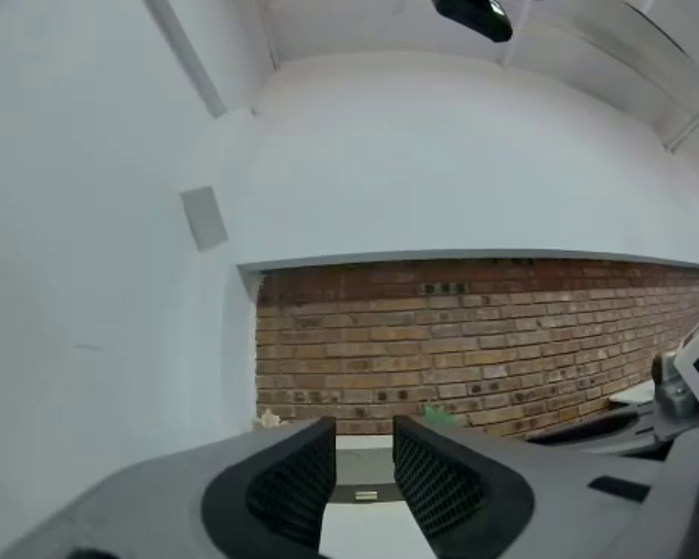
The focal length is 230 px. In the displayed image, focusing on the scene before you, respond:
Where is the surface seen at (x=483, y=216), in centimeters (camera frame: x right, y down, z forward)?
(52.2, -26.2, 81.9)

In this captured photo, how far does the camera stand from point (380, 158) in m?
0.952

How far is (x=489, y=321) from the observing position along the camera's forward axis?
2.707 feet

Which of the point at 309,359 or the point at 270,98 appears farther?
the point at 270,98

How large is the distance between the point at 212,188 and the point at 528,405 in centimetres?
145.9

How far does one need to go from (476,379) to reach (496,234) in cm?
57.2

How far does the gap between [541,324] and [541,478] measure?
3.558 ft

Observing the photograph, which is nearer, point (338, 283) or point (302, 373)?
point (302, 373)

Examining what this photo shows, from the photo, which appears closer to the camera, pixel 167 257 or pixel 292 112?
pixel 167 257

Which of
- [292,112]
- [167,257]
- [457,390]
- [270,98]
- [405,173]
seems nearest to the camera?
[167,257]

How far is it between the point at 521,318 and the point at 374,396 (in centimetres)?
69.4

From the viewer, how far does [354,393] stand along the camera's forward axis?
79.2 centimetres

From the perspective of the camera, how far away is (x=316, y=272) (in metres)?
0.975

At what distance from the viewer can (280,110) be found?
3.805ft

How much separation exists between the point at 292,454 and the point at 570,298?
1.283 meters

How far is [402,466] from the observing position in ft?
0.284

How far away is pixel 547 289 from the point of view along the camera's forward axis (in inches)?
32.89

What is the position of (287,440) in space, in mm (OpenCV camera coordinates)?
(-26, 65, 79)

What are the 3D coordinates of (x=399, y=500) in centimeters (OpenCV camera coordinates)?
(9.2, 43.5, 32.8)

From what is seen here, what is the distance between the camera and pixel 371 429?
738mm

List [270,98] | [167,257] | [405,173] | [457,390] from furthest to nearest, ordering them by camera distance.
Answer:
1. [270,98]
2. [405,173]
3. [457,390]
4. [167,257]

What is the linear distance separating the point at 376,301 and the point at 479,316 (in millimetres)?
431

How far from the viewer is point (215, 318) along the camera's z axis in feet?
2.414
